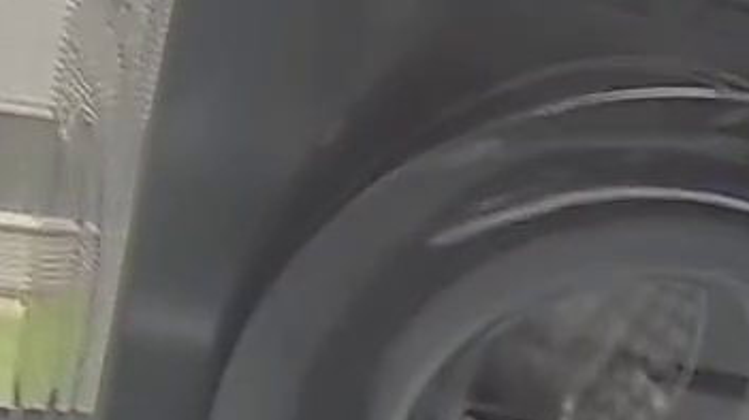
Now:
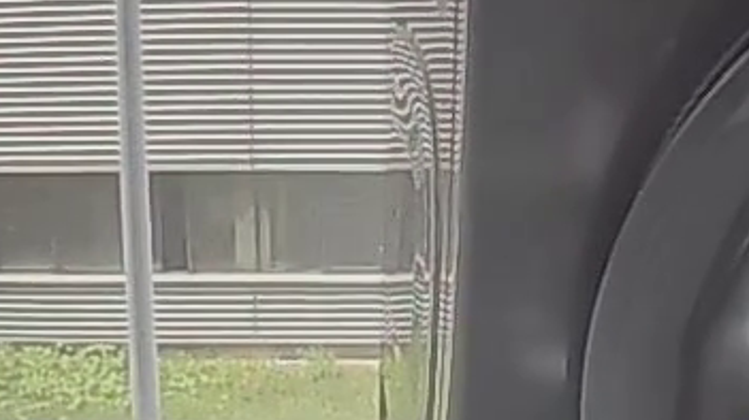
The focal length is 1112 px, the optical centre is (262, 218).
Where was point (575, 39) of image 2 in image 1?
[243, 133]
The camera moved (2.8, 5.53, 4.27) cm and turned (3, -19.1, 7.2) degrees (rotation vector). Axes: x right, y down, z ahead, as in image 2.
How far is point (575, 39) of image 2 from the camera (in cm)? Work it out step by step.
Match in image 1: (243, 133)
Lens distortion: too large to triangulate
Depth: about 47.1 cm
